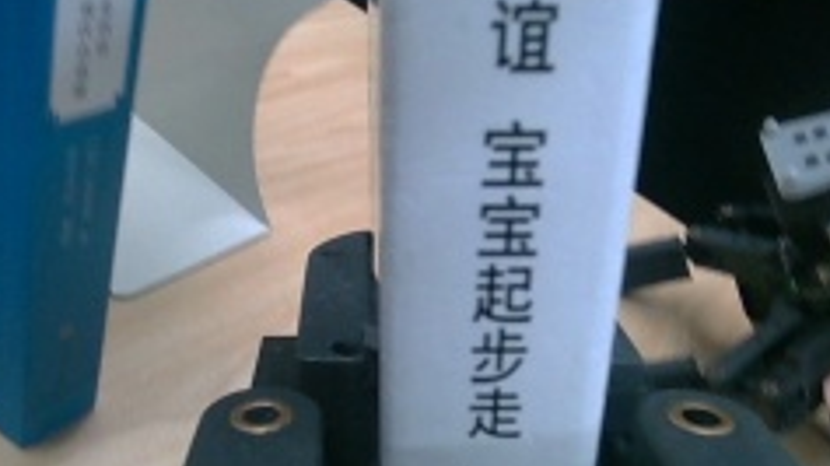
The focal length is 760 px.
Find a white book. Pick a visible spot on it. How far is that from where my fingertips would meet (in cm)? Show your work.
Where the fingertips would meet: pixel (419, 306), depth ≈ 11.4 cm
White book: pixel (523, 257), depth ≈ 6.3 cm
Ahead = object depth − fingertip depth = 6.3 − 11.4 = -5.1 cm
Right of the fingertips ≈ 0.4 cm
Down from the fingertips ≈ -0.7 cm
Total distance = √(ahead² + right² + down²) = √((-5.1)² + 0.4² + (-0.7)²) = 5.2 cm
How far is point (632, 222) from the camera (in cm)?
47.5
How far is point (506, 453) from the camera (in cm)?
7.0
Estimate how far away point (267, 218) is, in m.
0.35
